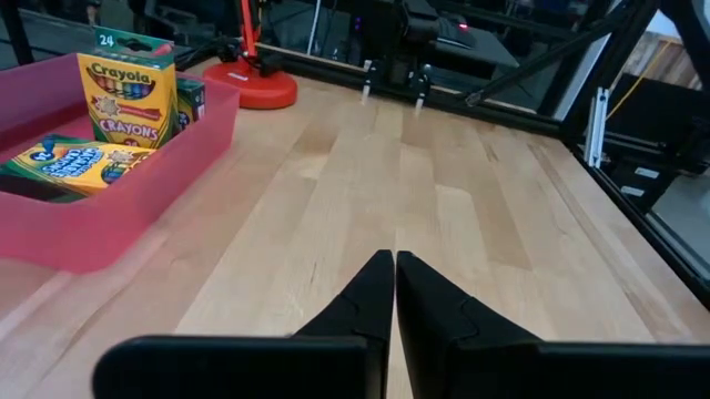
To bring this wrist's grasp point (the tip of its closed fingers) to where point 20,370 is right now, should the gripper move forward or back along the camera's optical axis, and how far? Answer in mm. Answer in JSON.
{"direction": "forward", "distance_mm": 84}

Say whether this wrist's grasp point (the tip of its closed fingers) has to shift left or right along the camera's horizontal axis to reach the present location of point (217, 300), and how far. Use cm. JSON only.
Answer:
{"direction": "left", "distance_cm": 11.0}

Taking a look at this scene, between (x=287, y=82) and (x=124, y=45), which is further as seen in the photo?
(x=287, y=82)

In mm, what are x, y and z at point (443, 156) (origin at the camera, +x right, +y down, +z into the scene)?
(128, -70, 540)

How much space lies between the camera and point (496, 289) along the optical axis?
0.325 meters

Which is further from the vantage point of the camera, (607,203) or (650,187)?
(650,187)

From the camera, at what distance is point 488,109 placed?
0.734 meters

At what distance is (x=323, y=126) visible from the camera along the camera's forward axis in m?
0.538

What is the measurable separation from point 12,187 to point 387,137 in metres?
0.427

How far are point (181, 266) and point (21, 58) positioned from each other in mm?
3454

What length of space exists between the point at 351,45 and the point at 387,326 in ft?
3.599

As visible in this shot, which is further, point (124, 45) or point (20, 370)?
point (124, 45)

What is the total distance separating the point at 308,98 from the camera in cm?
62.4

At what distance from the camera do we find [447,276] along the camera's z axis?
327mm

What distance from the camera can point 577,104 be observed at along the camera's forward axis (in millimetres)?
696

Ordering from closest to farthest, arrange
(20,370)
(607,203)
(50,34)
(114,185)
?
(20,370) → (114,185) → (607,203) → (50,34)

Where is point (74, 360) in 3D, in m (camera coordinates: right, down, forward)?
(-0.162, 0.090, 0.203)

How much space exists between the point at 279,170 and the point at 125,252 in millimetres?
182

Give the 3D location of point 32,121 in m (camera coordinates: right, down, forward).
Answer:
(-0.331, -0.083, 0.361)

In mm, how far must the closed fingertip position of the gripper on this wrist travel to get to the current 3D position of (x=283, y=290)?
184

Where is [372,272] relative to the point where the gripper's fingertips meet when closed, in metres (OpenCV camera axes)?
(-0.007, -0.002, -0.022)

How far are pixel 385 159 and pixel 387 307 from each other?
0.434 meters

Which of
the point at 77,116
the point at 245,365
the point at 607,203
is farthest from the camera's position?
the point at 607,203

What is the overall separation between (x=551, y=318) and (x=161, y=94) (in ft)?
1.341

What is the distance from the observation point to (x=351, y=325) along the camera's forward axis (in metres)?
0.062

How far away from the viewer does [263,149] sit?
0.448 meters

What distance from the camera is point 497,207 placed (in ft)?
1.468
